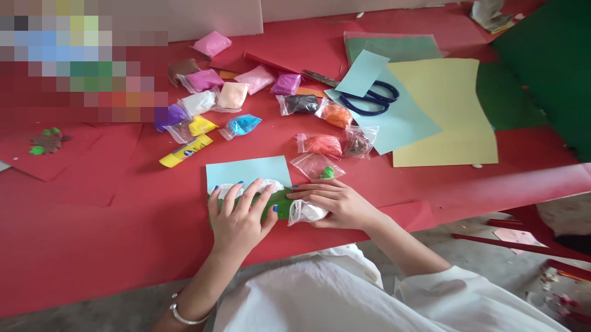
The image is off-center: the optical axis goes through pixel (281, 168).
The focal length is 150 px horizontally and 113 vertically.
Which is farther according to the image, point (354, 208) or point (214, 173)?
point (214, 173)

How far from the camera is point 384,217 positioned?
22.9 cm

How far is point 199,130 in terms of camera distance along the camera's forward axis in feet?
0.904

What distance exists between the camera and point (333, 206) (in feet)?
0.678

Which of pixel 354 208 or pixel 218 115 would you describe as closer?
pixel 354 208

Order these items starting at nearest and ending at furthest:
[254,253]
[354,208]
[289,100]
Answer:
1. [354,208]
2. [254,253]
3. [289,100]

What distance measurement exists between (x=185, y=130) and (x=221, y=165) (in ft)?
0.349

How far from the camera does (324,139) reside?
0.263 meters

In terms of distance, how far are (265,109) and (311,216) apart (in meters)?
0.271

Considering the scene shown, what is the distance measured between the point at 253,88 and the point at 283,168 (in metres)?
0.216

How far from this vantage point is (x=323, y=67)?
1.041ft

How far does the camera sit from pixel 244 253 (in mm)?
212

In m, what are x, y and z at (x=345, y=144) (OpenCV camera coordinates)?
(0.122, -0.060, 0.287)

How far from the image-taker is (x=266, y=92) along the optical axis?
0.302 metres

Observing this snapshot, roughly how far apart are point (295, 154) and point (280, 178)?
6.6 cm

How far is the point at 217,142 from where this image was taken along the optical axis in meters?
0.285

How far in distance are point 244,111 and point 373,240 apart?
37.9 centimetres

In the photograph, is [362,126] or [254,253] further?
[362,126]

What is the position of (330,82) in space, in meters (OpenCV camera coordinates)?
(0.100, -0.232, 0.306)

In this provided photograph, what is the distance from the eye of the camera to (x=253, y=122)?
262 millimetres

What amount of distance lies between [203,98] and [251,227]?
0.310 metres

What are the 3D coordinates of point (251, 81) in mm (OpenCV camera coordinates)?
(-58, -222, 289)

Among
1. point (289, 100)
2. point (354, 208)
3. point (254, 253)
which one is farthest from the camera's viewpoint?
point (289, 100)
